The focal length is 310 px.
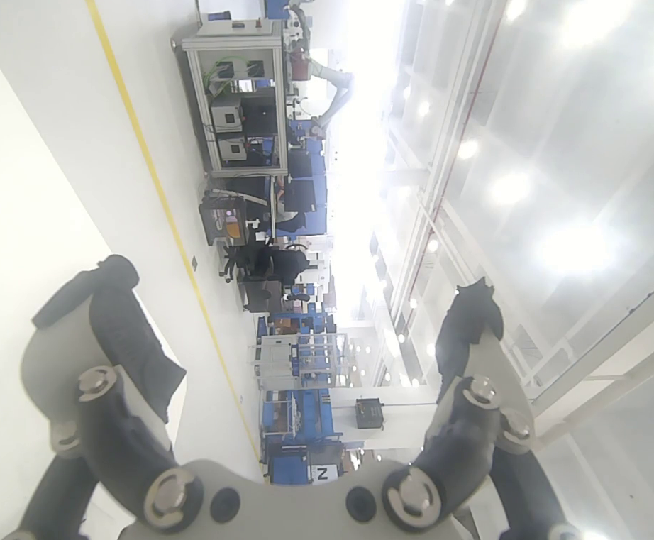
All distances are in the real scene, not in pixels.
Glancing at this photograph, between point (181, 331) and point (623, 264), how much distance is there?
4561 millimetres

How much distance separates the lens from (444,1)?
17.496 feet

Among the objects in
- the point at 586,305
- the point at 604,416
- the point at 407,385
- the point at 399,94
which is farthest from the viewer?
the point at 407,385

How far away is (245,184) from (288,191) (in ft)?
1.586

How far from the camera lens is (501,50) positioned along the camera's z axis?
15.423 feet

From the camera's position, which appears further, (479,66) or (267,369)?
(267,369)

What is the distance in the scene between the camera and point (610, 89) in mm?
3483

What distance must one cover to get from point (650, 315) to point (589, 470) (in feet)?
9.878

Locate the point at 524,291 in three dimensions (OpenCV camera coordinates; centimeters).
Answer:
(293.5, 35.4, 503.1)

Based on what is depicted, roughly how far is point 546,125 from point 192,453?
210.62 inches

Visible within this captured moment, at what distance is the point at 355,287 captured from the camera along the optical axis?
273.19 inches

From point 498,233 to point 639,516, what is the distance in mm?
4089

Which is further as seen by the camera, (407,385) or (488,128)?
(407,385)

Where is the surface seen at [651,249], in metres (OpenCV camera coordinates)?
(3.179, -0.187, 3.426)

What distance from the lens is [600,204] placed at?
3770mm

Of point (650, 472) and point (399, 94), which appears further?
point (399, 94)

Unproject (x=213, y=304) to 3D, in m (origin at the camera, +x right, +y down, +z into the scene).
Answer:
(-1.286, 0.393, 3.425)

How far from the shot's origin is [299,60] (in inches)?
125.00

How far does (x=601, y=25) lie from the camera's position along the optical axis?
349.7 cm

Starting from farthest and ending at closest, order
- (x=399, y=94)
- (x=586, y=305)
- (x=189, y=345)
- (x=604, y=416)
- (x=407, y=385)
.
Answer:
(x=407, y=385), (x=399, y=94), (x=604, y=416), (x=586, y=305), (x=189, y=345)

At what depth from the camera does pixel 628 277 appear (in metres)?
3.702

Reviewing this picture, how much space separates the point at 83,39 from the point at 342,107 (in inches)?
103.35

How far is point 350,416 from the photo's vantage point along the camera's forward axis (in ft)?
23.033
